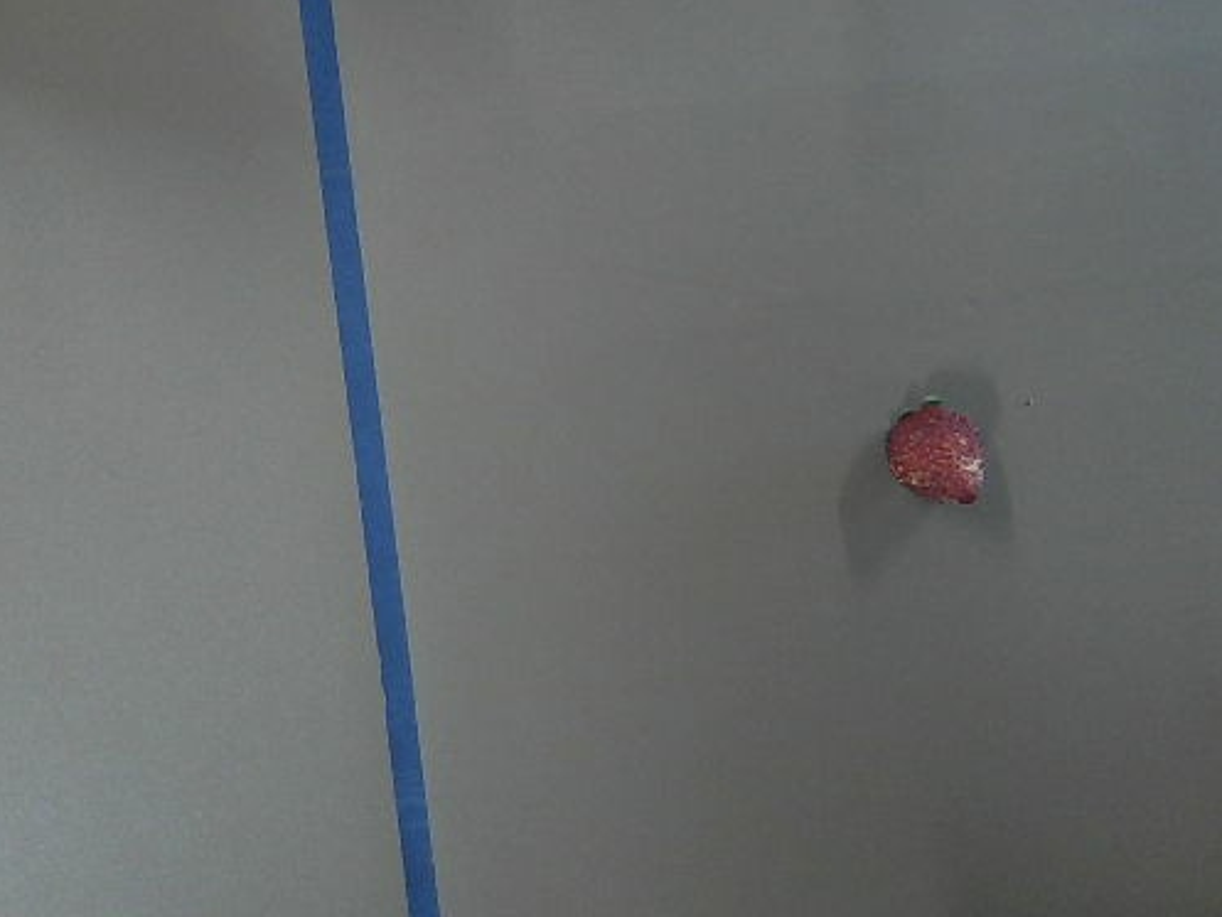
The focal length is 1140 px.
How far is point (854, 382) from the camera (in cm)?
38.5
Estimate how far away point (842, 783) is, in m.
0.392
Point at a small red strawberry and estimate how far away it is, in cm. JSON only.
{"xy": [933, 443], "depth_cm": 36.1}
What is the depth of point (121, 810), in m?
0.365
